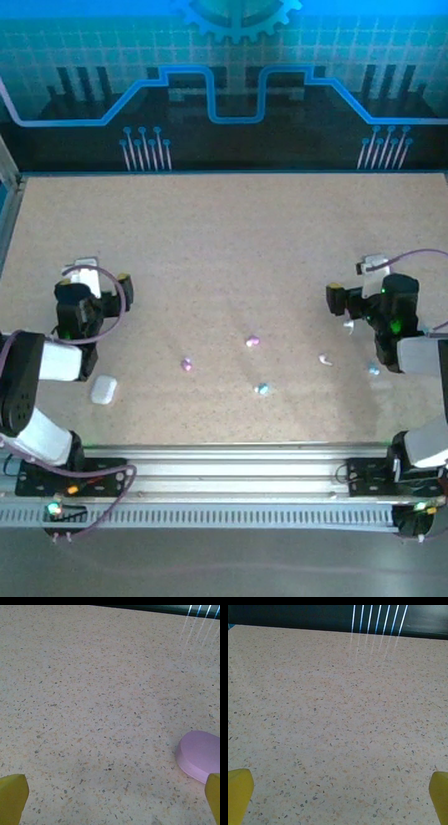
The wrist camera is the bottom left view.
I need to center on the lilac pebble-shaped plastic charging case at (213, 758). Shift left or right?
right
After going 9.9 cm forward, am I still short of the lilac pebble-shaped plastic charging case at (213, 758)? Yes or no?
no
